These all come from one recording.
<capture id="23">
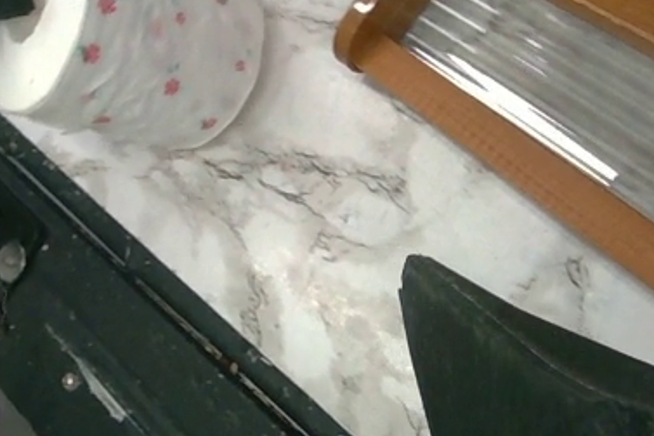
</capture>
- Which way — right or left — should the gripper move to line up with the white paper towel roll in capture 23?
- left
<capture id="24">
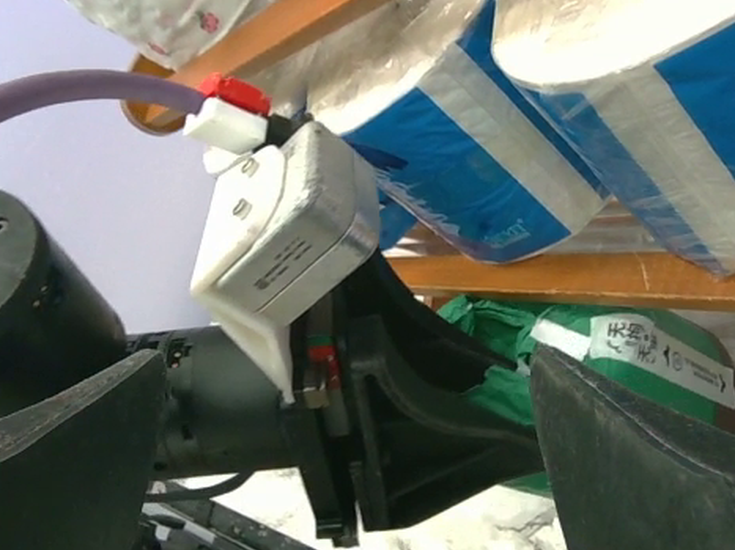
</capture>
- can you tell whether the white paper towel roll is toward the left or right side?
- right
